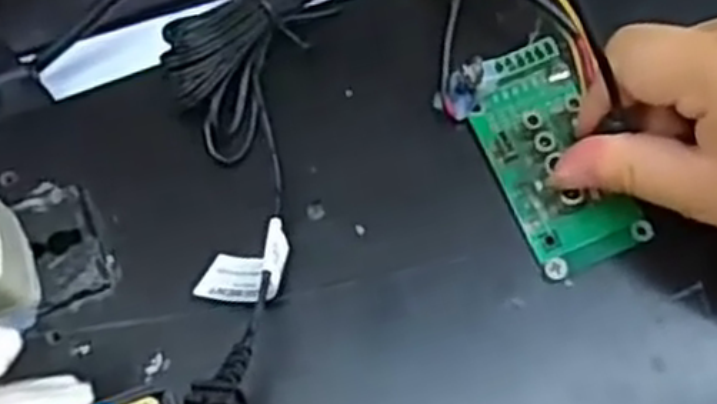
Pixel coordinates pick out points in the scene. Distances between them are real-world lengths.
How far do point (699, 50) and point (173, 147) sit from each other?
180 mm

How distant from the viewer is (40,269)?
1.112ft

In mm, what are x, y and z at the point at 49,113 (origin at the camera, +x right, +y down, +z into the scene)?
(-108, -31, 366)

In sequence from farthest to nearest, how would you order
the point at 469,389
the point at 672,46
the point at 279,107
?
the point at 279,107 → the point at 469,389 → the point at 672,46

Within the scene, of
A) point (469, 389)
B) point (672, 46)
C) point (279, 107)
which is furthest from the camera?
point (279, 107)

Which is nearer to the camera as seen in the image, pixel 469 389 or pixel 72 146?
pixel 469 389

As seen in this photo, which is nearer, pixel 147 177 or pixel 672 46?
pixel 672 46

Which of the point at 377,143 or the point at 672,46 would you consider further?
the point at 377,143

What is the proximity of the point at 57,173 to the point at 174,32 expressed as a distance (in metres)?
0.062

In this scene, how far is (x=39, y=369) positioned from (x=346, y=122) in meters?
0.126

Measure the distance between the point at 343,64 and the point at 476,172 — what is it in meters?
0.062

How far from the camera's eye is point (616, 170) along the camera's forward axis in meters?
0.306

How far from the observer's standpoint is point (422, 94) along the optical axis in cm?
36.0

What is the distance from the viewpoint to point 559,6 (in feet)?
1.133

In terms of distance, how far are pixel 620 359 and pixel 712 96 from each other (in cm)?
9.5

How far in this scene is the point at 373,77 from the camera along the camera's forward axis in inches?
14.32

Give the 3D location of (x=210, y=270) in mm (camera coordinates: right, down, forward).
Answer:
(-47, 22, 337)

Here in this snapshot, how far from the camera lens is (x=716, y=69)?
0.894 ft

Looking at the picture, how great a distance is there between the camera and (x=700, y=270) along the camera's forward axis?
1.101 feet

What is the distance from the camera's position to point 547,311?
331 mm

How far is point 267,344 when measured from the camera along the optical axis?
33.4 centimetres

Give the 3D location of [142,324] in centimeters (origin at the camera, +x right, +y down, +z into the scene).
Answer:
(-6.8, 3.8, 33.3)

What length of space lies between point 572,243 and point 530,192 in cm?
2.2
